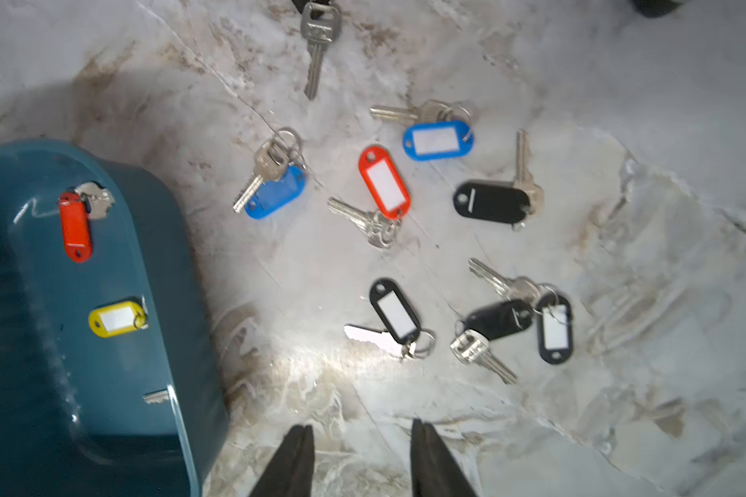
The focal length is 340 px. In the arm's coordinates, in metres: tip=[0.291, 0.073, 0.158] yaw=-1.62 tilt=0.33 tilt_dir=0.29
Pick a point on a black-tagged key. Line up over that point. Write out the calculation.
Black-tagged key: pixel (388, 299)
Going straight down, the gripper lands at: (388, 296)
Gap right in the picture ≈ -0.001 m
Gap up in the picture ≈ -0.002 m
Picture right, in the arm's axes = (cos(yaw), sin(yaw)) = (cos(-1.62), sin(-1.62)) = (-0.049, -0.999)
Picture up, in the arm's axes = (-sin(yaw), cos(yaw)) = (0.999, -0.049)
Move = gap right × picture right + gap up × picture up = -0.001 × (-0.049, -0.999) + (-0.002) × (0.999, -0.049) = (-0.002, 0.001) m
Target = tip + move = (0.291, 0.073) + (-0.002, 0.001) = (0.289, 0.074) m
Distance to move = √((-0.002)² + 0.001²) = 0.002 m
Lined up already (within 0.02 m)? 0.002 < 0.02, so yes
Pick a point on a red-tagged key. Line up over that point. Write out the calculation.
Red-tagged key: pixel (381, 177)
Going straight down, the gripper lands at: (388, 296)
Gap right in the picture ≈ -0.007 m
Gap up in the picture ≈ 0.077 m
Picture right, in the arm's axes = (cos(yaw), sin(yaw)) = (cos(-1.62), sin(-1.62)) = (-0.049, -0.999)
Picture up, in the arm's axes = (-sin(yaw), cos(yaw)) = (0.999, -0.049)
Move = gap right × picture right + gap up × picture up = -0.007 × (-0.049, -0.999) + 0.077 × (0.999, -0.049) = (0.077, 0.003) m
Target = tip + move = (0.291, 0.073) + (0.077, 0.003) = (0.368, 0.076) m
Distance to move = √(0.077² + 0.003²) = 0.077 m
Lined up already (within 0.02 m)? 0.077 ≥ 0.02, so no
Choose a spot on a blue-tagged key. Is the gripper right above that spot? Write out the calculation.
Blue-tagged key: pixel (431, 140)
Going straight down, the gripper lands at: (388, 296)
Gap right in the picture ≈ 0.024 m
Gap up in the picture ≈ 0.097 m
Picture right, in the arm's axes = (cos(yaw), sin(yaw)) = (cos(-1.62), sin(-1.62)) = (-0.049, -0.999)
Picture up, in the arm's axes = (-sin(yaw), cos(yaw)) = (0.999, -0.049)
Move = gap right × picture right + gap up × picture up = 0.024 × (-0.049, -0.999) + 0.097 × (0.999, -0.049) = (0.096, -0.029) m
Target = tip + move = (0.291, 0.073) + (0.096, -0.029) = (0.387, 0.044) m
Distance to move = √(0.096² + (-0.029)²) = 0.100 m
Lined up (within 0.02 m)? 0.100 ≥ 0.02, so no
